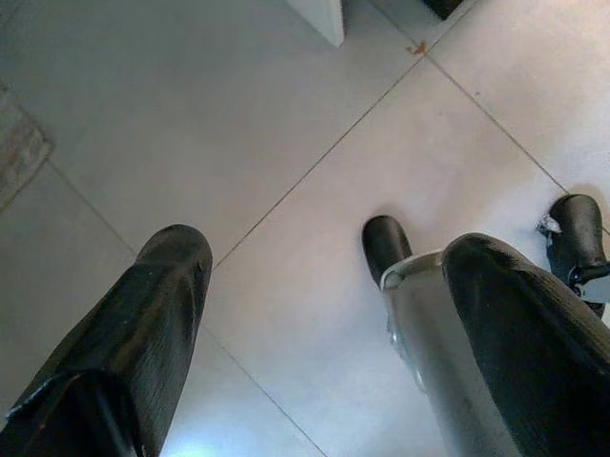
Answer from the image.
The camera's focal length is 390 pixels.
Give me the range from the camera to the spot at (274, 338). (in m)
Looks like 0.625 m.

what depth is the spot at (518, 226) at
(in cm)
I'd estimate 56.5 cm.

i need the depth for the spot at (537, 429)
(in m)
I'd estimate 0.069 m.

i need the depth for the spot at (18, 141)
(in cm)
65.0 cm.

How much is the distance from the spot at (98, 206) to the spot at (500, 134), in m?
Approximately 0.642 m.

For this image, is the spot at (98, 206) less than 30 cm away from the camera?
no

